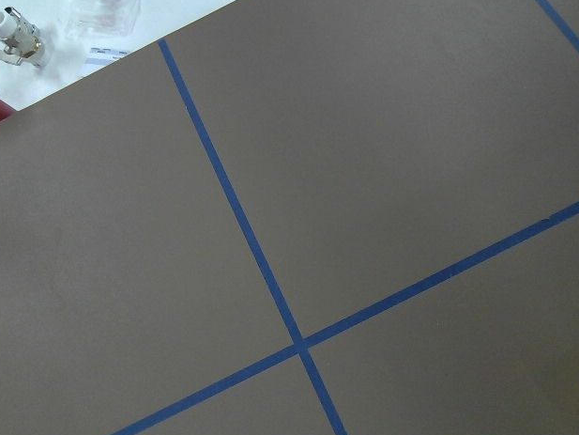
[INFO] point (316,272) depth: 44.3 cm.
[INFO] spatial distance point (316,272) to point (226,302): 9.7 cm.
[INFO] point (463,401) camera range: 39.7 cm.
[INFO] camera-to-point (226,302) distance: 44.8 cm.
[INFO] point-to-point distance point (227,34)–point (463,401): 47.2 cm.
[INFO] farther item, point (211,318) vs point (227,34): Point (227,34).
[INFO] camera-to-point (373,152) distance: 46.6 cm.
